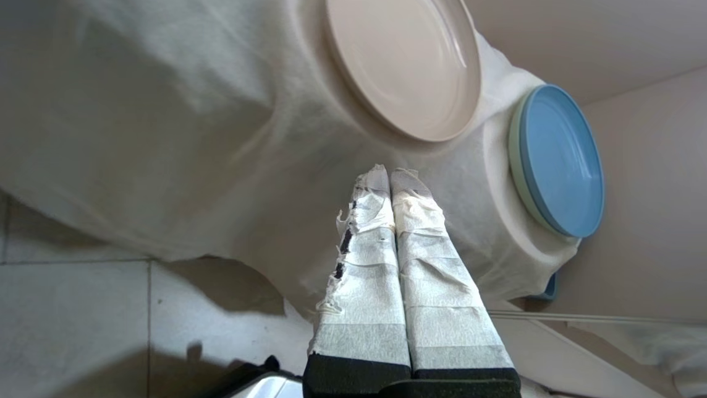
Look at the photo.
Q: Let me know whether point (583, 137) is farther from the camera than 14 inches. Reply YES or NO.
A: YES
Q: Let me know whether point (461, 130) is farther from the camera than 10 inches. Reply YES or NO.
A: YES
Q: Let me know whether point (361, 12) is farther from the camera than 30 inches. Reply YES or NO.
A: NO
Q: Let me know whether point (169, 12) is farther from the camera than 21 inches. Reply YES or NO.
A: NO
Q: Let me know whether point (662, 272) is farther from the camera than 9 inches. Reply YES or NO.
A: YES
